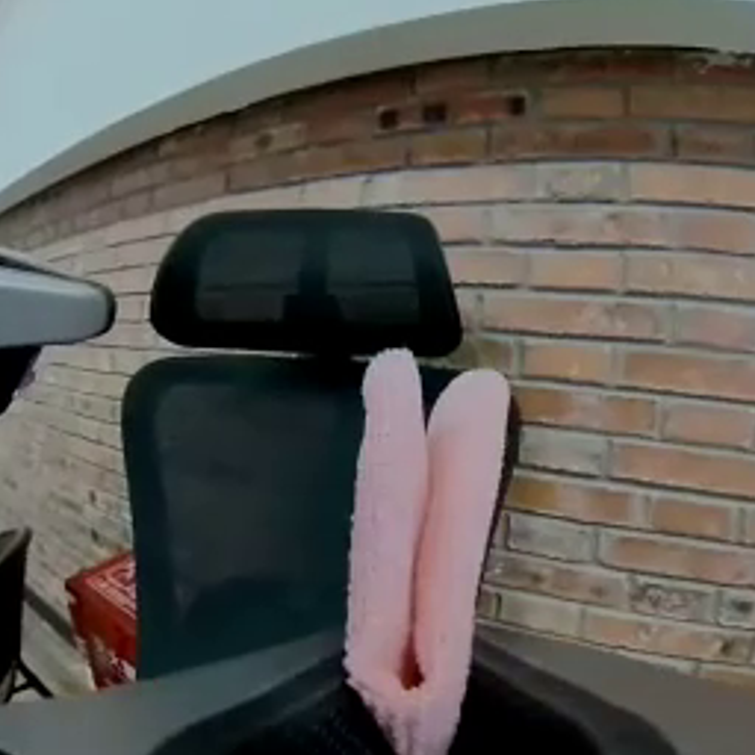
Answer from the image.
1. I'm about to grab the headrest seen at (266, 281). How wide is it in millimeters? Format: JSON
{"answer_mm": 181}
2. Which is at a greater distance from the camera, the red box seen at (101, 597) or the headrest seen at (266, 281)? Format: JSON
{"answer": "red box"}
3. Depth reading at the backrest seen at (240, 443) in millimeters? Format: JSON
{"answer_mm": 572}
